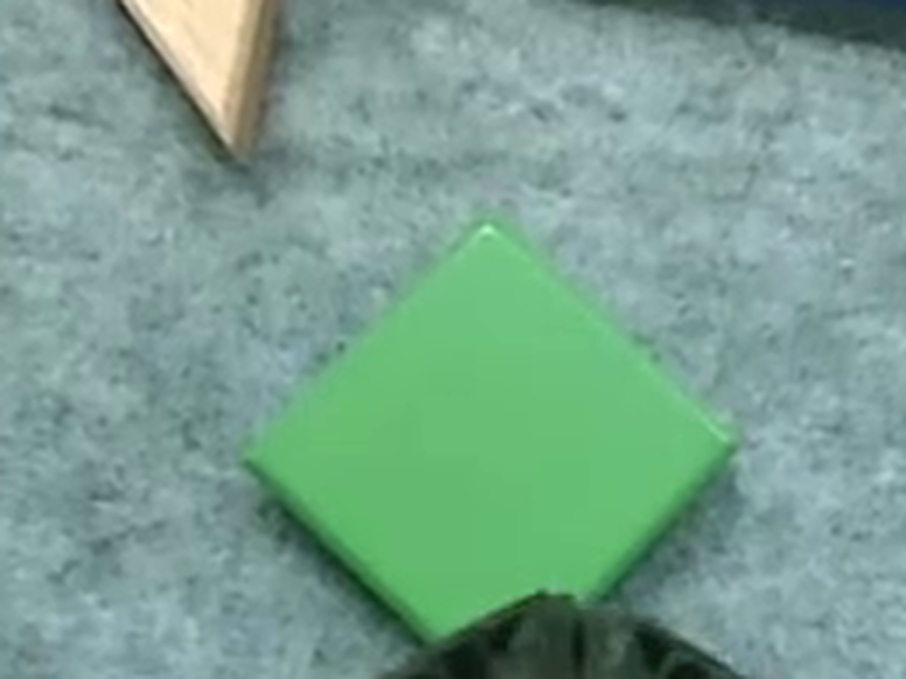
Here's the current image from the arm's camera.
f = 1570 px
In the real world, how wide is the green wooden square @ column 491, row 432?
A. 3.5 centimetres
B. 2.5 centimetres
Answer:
A
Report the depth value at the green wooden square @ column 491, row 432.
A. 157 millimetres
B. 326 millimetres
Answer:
A
